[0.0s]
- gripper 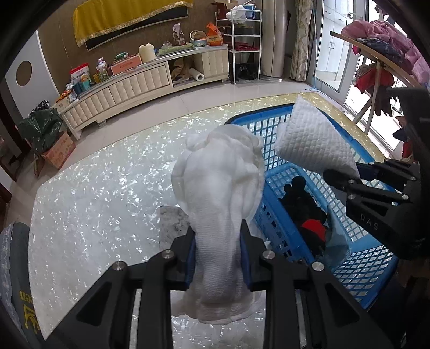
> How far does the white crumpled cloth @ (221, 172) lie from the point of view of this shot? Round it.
11 cm
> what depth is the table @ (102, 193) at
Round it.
30 cm
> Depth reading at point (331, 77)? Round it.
153 cm
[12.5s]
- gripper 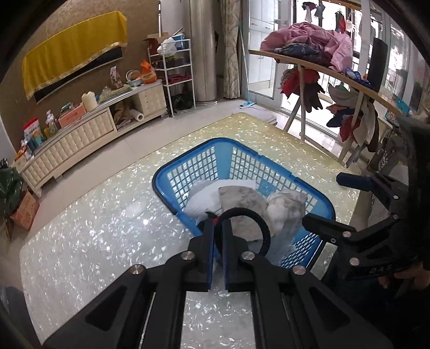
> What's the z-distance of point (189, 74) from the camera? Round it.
146 cm
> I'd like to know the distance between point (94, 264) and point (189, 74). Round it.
177 cm
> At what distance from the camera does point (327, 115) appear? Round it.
161 cm
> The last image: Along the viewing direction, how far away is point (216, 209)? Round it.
24 cm
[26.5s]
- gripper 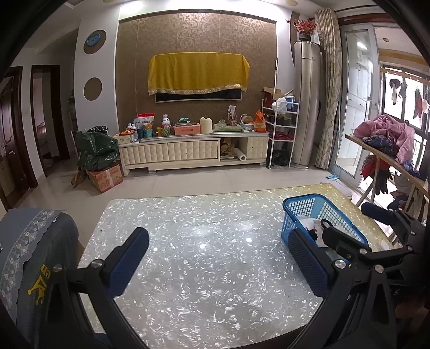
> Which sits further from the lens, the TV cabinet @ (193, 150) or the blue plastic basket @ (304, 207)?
the TV cabinet
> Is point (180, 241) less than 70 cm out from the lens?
yes
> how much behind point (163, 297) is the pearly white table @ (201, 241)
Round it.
17 cm
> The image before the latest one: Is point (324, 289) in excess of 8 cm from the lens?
no
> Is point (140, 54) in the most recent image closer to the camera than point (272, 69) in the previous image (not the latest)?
yes
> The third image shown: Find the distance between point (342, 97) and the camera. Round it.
141 cm
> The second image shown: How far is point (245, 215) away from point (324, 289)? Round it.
8 cm
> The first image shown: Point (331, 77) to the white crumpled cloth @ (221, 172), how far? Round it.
256 cm
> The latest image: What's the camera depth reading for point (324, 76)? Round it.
143 cm
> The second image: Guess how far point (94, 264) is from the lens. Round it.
25 cm
